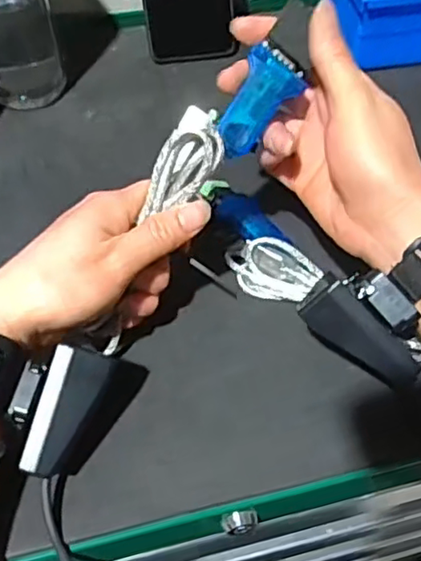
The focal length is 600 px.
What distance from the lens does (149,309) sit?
356 mm

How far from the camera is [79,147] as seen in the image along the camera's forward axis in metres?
0.50

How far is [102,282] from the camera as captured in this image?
1.017ft

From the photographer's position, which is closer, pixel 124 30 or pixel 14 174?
pixel 14 174

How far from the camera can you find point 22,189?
47.1cm

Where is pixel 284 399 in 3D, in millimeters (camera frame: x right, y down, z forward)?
(44, 72, 354)

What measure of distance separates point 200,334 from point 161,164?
110 millimetres

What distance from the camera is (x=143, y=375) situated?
1.210ft

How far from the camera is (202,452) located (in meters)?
0.34

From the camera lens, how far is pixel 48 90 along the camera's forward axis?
54.7cm

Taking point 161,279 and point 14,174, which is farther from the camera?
point 14,174

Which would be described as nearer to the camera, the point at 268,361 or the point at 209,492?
the point at 209,492

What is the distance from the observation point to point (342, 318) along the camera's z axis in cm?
31.6

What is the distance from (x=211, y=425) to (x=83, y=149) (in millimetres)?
260

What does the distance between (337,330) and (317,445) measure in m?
0.07

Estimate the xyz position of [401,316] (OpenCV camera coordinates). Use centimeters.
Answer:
(9.9, 1.9, 30.9)

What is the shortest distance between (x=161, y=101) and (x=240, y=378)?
274 millimetres

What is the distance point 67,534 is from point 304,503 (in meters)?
0.14

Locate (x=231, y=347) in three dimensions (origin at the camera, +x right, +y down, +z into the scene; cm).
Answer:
(1.3, 4.3, 37.9)

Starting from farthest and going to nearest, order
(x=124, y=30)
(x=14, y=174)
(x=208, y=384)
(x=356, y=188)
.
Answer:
(x=124, y=30), (x=14, y=174), (x=208, y=384), (x=356, y=188)

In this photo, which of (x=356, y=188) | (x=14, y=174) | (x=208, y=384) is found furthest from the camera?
(x=14, y=174)

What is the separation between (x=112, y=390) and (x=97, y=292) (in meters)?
0.08

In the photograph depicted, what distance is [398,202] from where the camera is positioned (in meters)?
0.32
